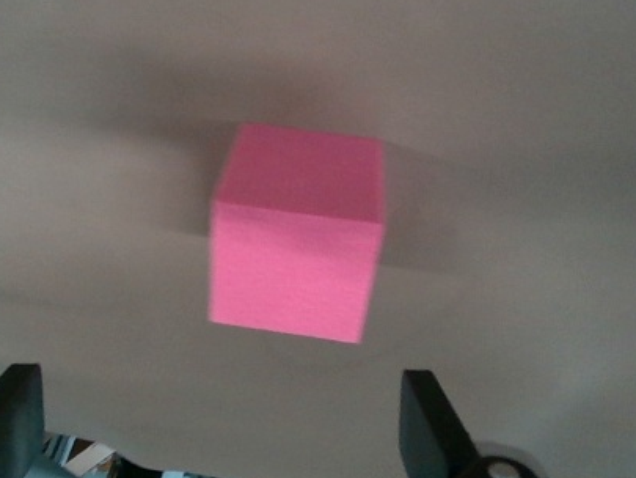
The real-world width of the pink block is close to 2.3 in.
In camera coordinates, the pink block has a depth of 8.4 in.
